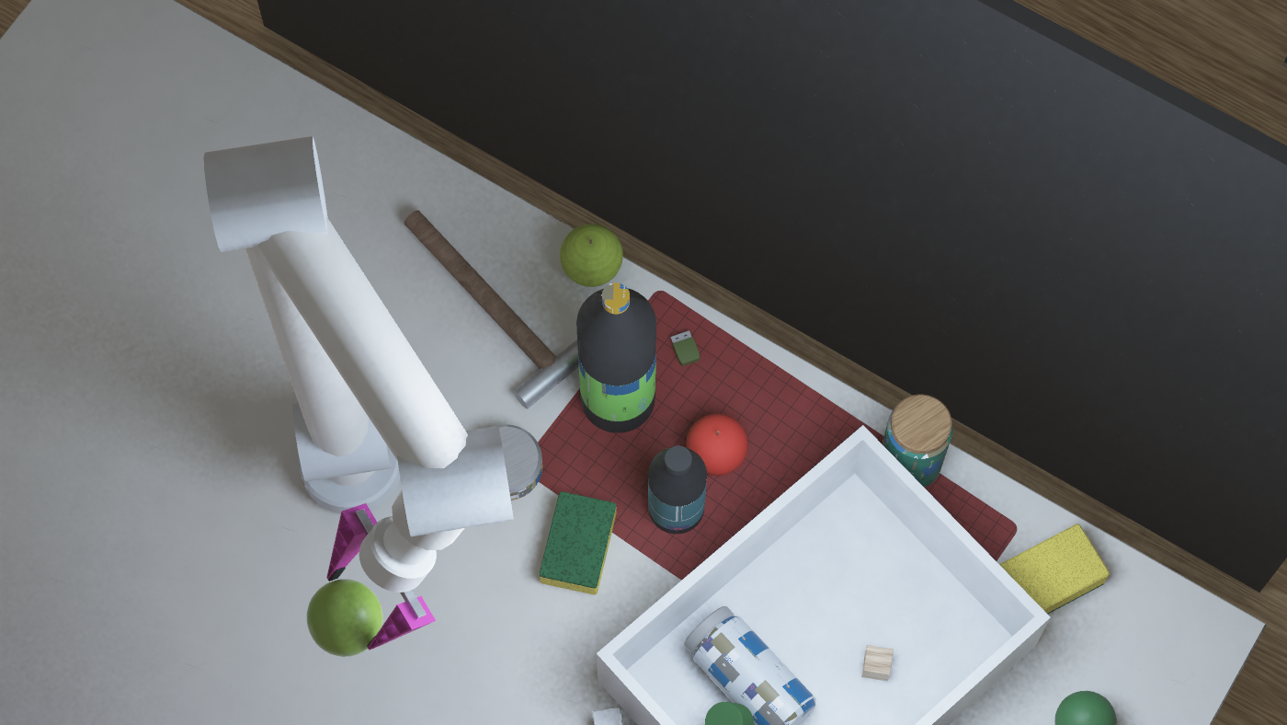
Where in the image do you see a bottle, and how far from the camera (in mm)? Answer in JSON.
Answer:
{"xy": [617, 358], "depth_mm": 2882}

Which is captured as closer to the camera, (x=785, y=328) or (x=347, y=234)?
(x=347, y=234)

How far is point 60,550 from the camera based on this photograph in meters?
3.047

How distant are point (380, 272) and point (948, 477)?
28.41 inches

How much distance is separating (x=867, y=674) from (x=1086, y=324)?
0.598m

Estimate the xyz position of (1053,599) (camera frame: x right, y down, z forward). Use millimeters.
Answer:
(465, 268, 2985)

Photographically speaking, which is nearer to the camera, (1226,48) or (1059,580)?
(1059,580)

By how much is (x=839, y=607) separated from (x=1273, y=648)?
37.12 inches

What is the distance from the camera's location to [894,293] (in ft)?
11.665

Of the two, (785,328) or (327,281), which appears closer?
(327,281)

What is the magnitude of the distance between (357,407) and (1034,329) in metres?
0.987

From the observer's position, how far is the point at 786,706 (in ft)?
9.530

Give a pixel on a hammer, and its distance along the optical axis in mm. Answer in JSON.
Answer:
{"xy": [500, 315], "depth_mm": 3129}

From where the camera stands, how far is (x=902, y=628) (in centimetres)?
301.1

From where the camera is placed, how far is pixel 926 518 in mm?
2975

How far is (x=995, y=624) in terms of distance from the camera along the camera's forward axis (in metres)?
3.013

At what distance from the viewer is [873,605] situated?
9.911ft

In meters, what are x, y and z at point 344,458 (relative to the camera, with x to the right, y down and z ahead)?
(-0.334, 0.107, 2.946)

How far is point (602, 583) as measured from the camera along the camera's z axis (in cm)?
303.3
